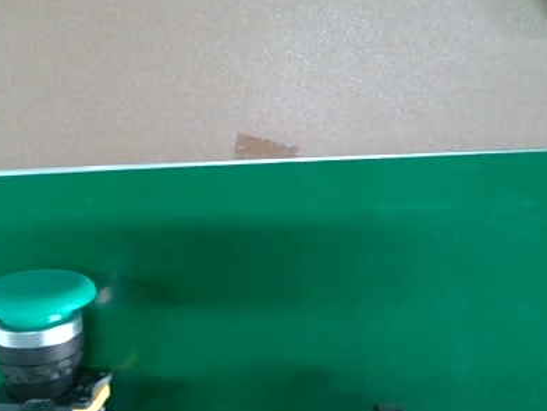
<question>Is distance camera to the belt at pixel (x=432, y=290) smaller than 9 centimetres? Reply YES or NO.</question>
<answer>NO</answer>
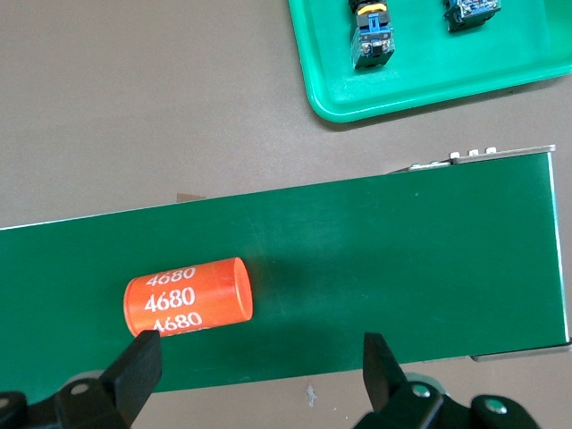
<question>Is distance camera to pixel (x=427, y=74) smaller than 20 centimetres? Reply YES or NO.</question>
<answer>NO</answer>
